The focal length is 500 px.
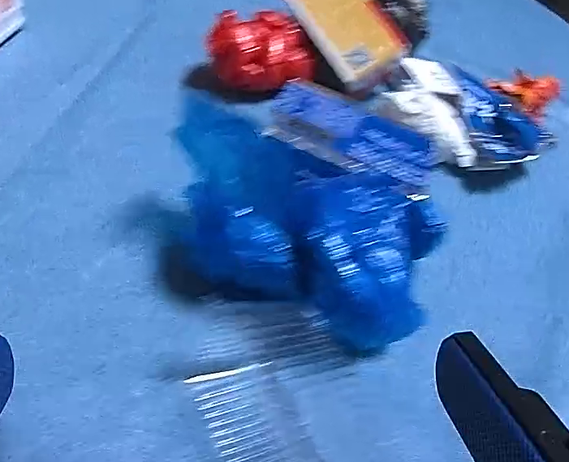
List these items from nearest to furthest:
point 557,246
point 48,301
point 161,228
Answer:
point 48,301 < point 161,228 < point 557,246

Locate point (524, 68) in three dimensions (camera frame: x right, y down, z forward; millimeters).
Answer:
(260, -165, 466)

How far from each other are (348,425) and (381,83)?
9.04 inches

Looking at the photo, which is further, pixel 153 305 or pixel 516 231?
pixel 516 231

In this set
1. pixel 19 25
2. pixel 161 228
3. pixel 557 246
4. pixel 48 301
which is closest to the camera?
pixel 48 301

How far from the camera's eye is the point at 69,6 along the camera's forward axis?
41.5 cm

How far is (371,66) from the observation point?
0.31 metres

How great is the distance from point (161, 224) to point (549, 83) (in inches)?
13.84

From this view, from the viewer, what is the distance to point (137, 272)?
0.772ft

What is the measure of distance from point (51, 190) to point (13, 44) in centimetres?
19.4

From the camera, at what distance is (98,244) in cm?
24.3

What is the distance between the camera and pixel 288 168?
0.696 ft

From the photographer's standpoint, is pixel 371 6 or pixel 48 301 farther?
pixel 371 6

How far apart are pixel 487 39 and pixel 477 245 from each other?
32.8 centimetres

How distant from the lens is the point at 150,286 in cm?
23.1

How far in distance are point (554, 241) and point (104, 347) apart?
27.7 centimetres

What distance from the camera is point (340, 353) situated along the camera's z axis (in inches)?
8.82

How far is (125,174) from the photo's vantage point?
277 millimetres

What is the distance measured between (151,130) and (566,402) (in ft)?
0.96

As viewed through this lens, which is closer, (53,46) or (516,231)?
(516,231)

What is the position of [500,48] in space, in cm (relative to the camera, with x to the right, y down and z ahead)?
(24.5, -19.5, 48.9)

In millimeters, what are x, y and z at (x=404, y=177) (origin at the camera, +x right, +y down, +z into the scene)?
(63, -27, 253)

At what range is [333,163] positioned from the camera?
0.822 feet
